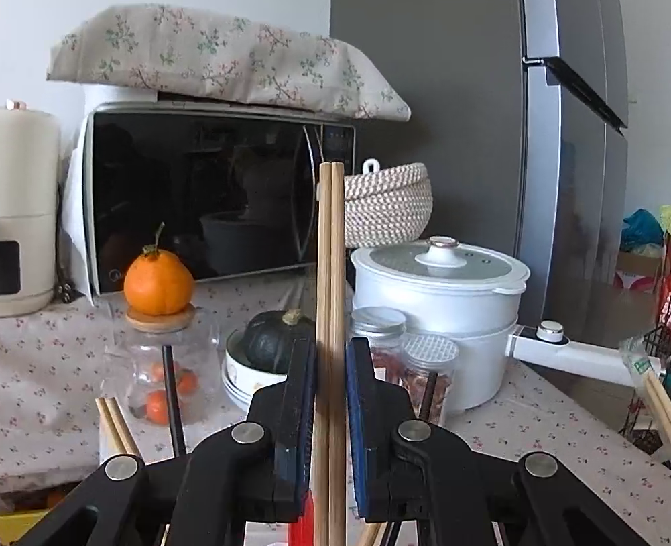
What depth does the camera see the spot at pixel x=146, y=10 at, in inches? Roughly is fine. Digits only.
16
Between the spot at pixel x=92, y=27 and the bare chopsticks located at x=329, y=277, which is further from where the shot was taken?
spot at pixel x=92, y=27
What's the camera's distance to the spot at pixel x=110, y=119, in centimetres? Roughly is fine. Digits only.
44
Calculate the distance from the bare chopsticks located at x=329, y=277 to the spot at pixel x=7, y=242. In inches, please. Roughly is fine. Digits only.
21
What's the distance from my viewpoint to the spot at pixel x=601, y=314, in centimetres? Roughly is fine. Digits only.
118
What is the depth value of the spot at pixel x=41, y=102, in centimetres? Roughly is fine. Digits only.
59
